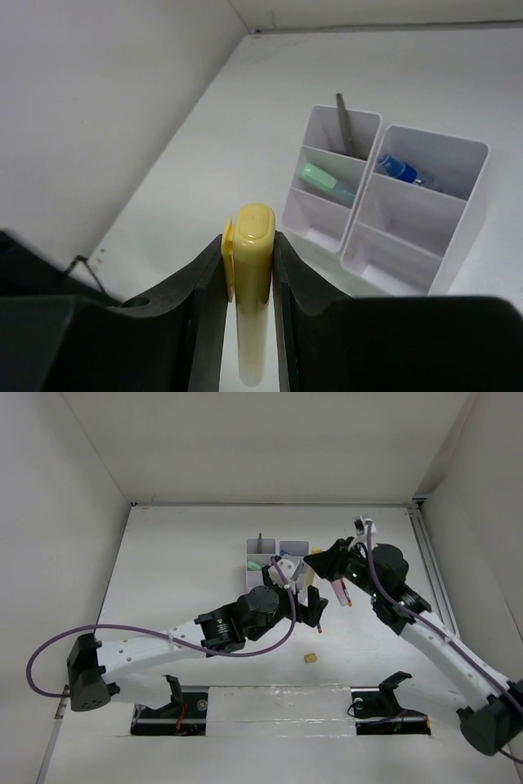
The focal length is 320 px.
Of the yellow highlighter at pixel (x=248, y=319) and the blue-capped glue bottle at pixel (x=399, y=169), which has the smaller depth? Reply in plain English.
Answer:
Of the yellow highlighter at pixel (x=248, y=319) and the blue-capped glue bottle at pixel (x=399, y=169), the camera is closer to the yellow highlighter.
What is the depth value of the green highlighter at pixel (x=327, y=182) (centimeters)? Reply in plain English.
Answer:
Along the camera's viewing axis, the green highlighter at pixel (x=327, y=182) is 40.6 cm out.
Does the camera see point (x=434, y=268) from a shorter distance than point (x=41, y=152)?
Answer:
yep
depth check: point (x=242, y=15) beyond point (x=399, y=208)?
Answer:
yep
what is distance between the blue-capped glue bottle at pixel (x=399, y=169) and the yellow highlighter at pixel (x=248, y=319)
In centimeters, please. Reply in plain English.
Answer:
distance from the blue-capped glue bottle at pixel (x=399, y=169) to the yellow highlighter at pixel (x=248, y=319) is roughly 24.1 cm
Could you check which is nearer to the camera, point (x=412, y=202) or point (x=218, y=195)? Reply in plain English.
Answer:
In the comparison between point (x=412, y=202) and point (x=218, y=195), the closer to the camera is point (x=412, y=202).
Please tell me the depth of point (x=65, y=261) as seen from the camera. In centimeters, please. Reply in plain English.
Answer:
In this image, the depth of point (x=65, y=261) is roughly 75.7 cm.
